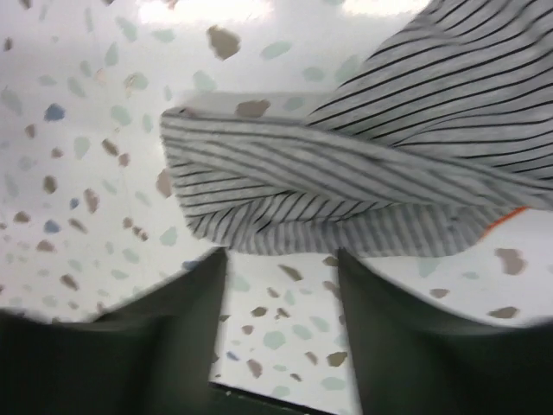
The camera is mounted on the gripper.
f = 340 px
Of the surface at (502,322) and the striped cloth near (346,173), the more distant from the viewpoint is the surface at (502,322).
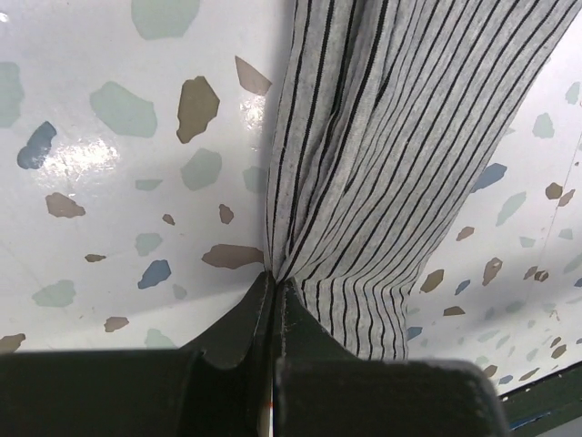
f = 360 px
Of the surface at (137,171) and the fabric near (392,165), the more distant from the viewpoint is the fabric near (392,165).
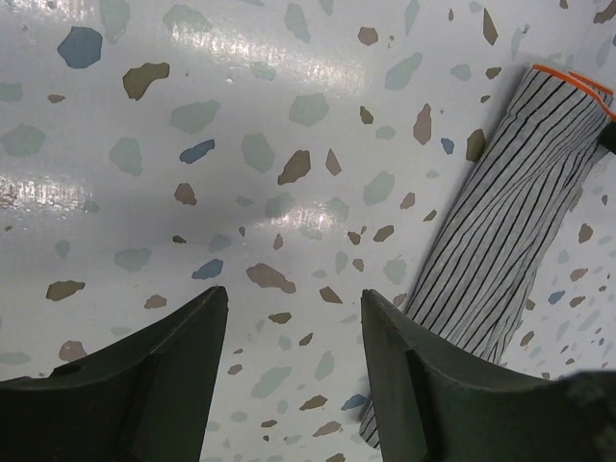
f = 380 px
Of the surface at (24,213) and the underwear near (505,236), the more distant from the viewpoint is the underwear near (505,236).
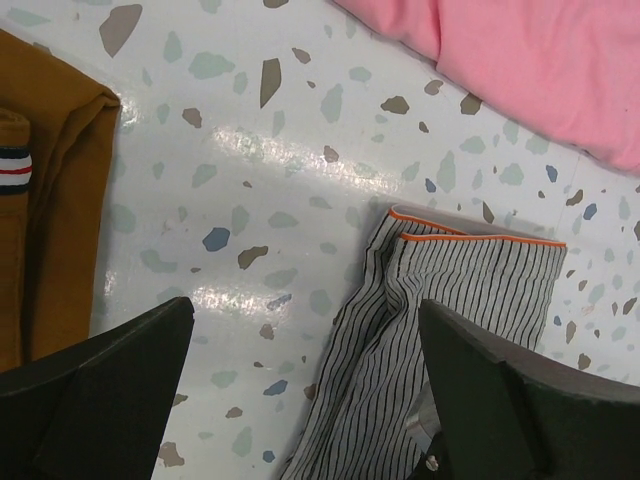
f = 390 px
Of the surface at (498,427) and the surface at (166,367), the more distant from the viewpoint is the surface at (166,367).
